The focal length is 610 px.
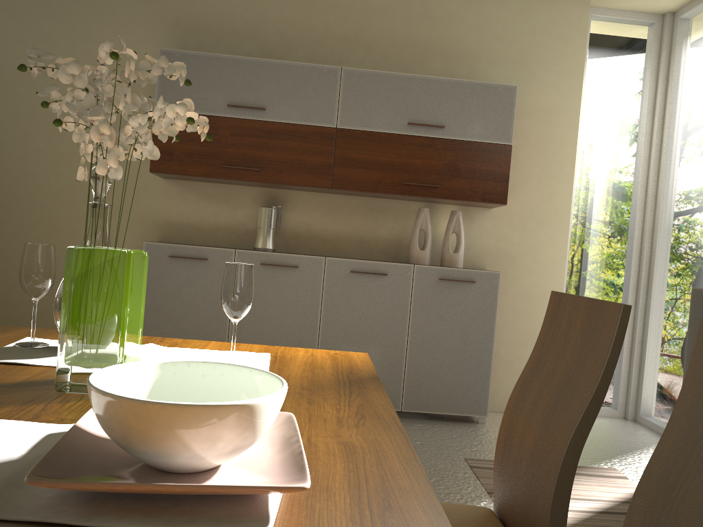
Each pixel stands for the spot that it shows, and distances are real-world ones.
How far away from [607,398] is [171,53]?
3.90 meters

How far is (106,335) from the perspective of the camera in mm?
1030

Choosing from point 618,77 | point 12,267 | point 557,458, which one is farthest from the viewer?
point 618,77

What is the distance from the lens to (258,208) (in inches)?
167

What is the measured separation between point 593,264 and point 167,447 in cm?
435

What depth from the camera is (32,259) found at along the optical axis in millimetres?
1346

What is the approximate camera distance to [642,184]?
4.50 m

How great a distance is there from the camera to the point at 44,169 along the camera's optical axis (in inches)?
163

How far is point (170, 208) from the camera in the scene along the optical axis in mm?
4204

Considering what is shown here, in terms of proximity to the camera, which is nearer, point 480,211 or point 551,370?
point 551,370

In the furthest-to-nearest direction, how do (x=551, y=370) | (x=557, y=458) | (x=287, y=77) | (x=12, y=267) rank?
(x=12, y=267) → (x=287, y=77) → (x=551, y=370) → (x=557, y=458)

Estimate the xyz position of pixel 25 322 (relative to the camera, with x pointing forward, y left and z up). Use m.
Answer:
(4.17, 2.23, -0.41)

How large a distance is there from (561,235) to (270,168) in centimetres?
212

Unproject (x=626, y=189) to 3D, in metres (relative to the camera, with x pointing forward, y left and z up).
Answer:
(4.51, -2.04, 0.55)

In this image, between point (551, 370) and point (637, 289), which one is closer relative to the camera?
point (551, 370)

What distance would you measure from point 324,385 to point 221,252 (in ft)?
9.07

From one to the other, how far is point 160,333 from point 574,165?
3.07 metres

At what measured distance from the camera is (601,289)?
14.8 feet

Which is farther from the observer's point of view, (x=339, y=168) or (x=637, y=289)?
(x=637, y=289)

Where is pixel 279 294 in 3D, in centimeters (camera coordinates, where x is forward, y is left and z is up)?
(392, 46, -20)

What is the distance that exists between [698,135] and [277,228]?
2861 millimetres

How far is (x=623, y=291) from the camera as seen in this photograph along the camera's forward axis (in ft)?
14.9

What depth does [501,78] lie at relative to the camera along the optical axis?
4315 mm
